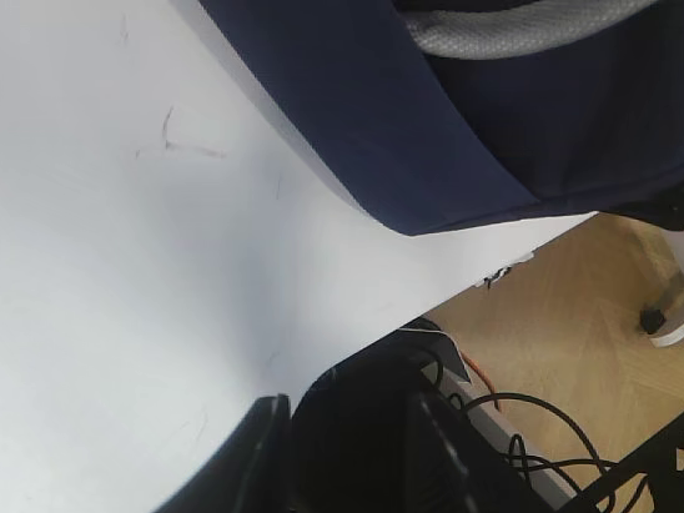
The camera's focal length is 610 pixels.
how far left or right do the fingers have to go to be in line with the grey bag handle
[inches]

2.4 to the right

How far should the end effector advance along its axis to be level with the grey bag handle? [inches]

4.6

